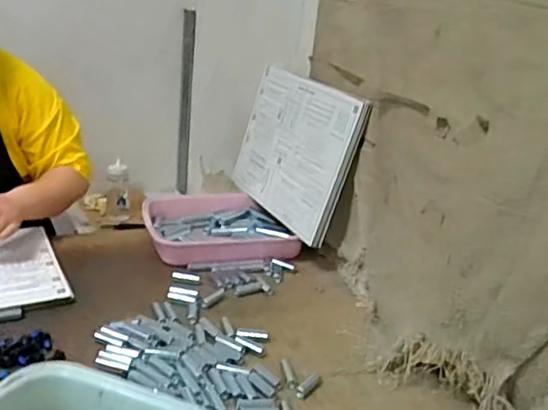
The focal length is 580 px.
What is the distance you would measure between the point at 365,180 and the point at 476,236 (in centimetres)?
34.8

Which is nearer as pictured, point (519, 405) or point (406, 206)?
point (519, 405)

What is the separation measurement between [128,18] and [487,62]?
66.39 inches

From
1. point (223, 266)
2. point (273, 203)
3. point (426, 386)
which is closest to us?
point (426, 386)

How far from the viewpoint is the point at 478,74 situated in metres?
0.739

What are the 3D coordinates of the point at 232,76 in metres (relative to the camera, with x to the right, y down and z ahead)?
(-0.138, -0.426, 1.924)

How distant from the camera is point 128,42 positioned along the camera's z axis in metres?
2.153

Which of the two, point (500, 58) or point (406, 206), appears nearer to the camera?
point (500, 58)

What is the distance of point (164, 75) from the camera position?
217.7 centimetres

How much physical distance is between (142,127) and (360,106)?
135.9 centimetres

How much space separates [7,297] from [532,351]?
0.782m

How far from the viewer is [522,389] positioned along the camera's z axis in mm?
742

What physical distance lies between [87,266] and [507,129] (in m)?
0.767

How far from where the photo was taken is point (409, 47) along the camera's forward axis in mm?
887

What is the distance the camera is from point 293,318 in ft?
3.224

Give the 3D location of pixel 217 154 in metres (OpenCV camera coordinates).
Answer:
(-0.192, -0.172, 1.991)

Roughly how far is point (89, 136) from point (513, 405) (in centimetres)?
188.4

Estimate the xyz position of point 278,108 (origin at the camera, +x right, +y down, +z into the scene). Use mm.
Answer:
(10, -214, 1287)

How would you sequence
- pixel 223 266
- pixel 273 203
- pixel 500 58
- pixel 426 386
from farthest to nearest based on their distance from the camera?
pixel 273 203 → pixel 223 266 → pixel 426 386 → pixel 500 58

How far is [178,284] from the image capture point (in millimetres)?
1039

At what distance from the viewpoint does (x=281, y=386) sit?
2.637 ft

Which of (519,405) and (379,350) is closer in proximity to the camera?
(519,405)

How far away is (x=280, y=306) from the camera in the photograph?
3.335ft
